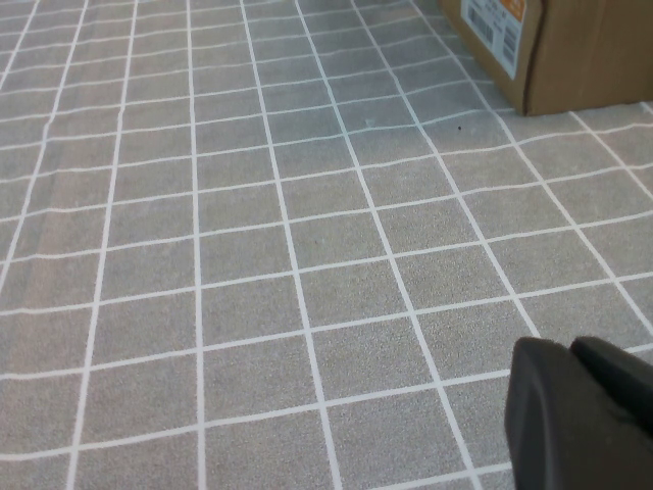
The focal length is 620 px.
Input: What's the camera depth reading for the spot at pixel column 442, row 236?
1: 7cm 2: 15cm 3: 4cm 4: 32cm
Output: 4
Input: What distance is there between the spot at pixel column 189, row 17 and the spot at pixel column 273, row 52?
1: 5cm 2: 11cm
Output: 2
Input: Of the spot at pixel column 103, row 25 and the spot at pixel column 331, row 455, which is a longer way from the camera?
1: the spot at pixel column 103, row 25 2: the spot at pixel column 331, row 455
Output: 1
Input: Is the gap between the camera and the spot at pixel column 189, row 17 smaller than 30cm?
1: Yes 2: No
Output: 2
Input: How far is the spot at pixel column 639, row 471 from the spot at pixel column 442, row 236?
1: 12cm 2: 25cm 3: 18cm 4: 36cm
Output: 2
